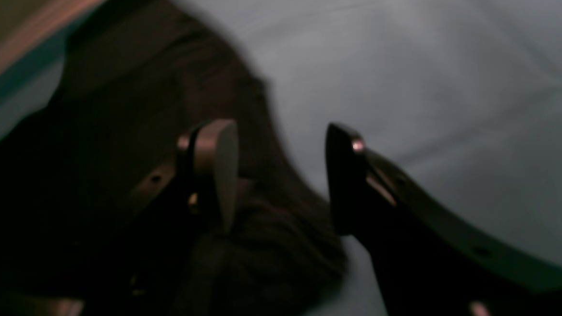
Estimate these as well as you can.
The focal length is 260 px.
How far from the camera would you say point (140, 48) is? In mm, please. A rough figure will do. Leave out the unit. -> 345
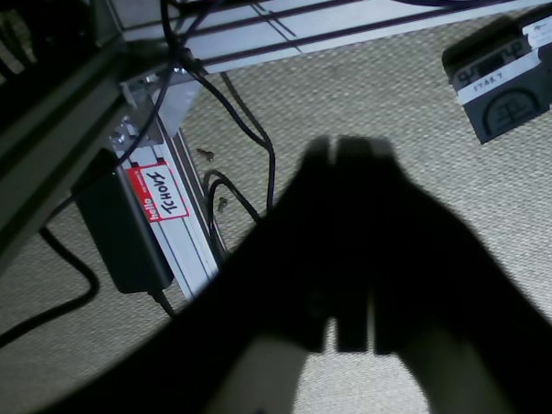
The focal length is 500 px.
How far from the camera would you say point (29, 355) is? In mm, please. A rough figure will do. Leave out the unit. -> 904
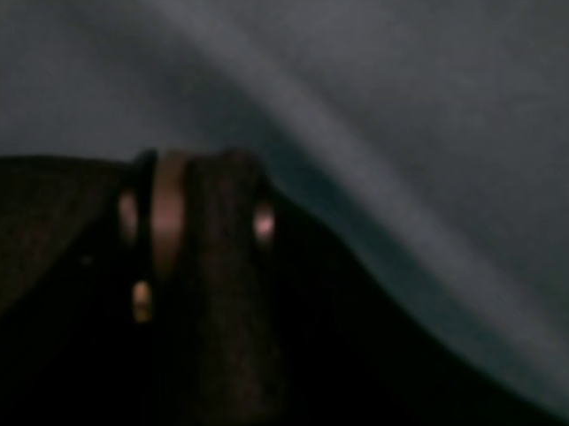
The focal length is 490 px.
How far from the camera would you say point (553, 22) is? In mm, please. A rough figure will do. Leave out the unit. -> 98
